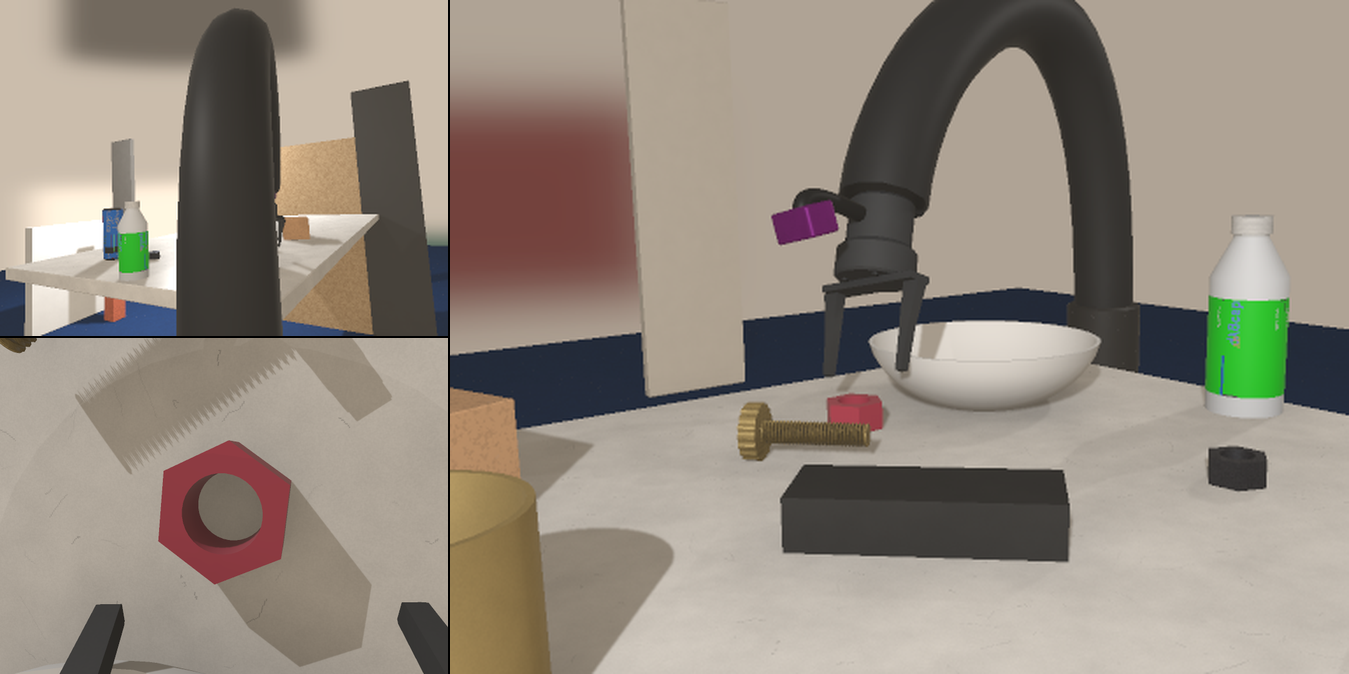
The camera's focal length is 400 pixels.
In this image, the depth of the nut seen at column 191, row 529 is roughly 13 centimetres.
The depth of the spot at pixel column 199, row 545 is 12 centimetres.
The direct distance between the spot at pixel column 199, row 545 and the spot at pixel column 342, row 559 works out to 5 centimetres.
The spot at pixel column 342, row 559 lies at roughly 14 centimetres from the camera.
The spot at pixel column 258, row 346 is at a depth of 13 centimetres.
